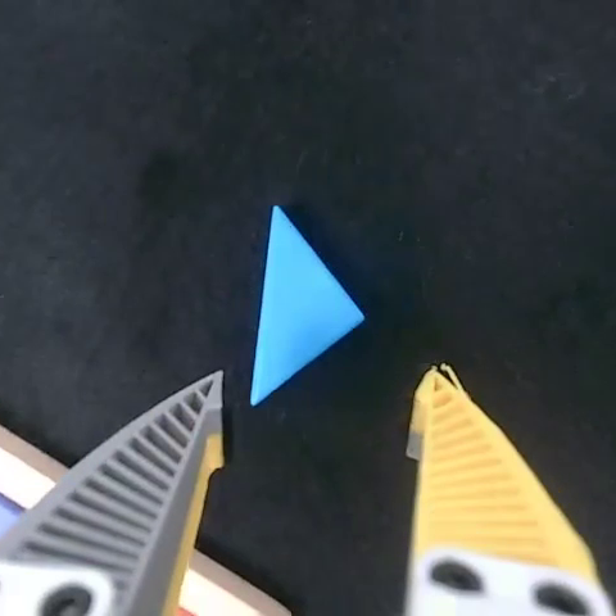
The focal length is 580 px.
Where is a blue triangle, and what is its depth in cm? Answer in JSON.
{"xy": [299, 309], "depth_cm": 13.1}
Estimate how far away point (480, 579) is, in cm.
7.2
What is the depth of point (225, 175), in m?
0.132
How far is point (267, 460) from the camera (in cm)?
14.0
